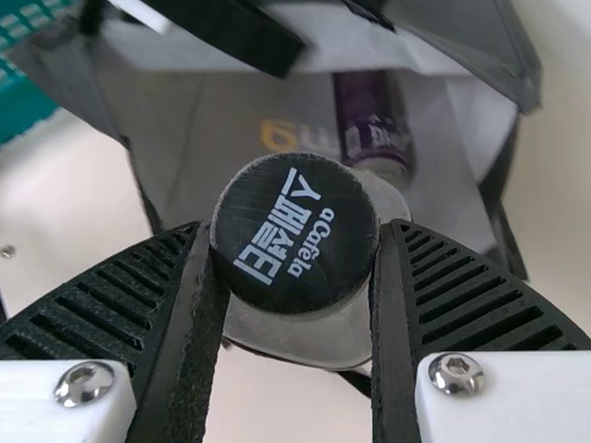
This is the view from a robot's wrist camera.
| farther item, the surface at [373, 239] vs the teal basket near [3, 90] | the teal basket near [3, 90] |
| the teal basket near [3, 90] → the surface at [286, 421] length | 46.6 centimeters |
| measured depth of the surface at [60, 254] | 50.5 centimeters |
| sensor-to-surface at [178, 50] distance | 24.3 centimeters |
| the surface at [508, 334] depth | 7.6 centimeters |
